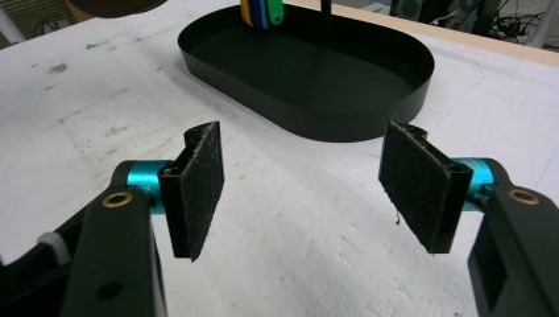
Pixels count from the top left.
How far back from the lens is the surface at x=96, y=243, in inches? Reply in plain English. It's roughly 2.2in from the lens.
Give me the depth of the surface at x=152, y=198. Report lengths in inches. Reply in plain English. 3.2in.
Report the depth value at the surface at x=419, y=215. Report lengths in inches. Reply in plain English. It's about 3.3in away.
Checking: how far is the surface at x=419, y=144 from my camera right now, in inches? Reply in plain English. It's roughly 3.3in from the lens.
